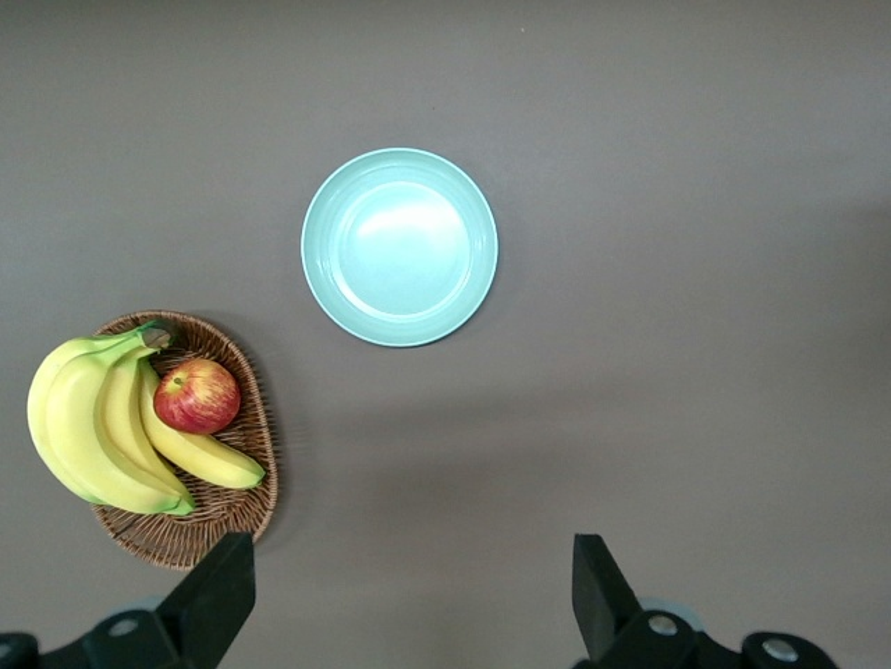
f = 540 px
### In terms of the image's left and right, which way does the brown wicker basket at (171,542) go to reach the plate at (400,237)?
right

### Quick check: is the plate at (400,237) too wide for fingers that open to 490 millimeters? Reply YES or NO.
NO

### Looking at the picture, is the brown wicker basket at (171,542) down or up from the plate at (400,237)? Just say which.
down

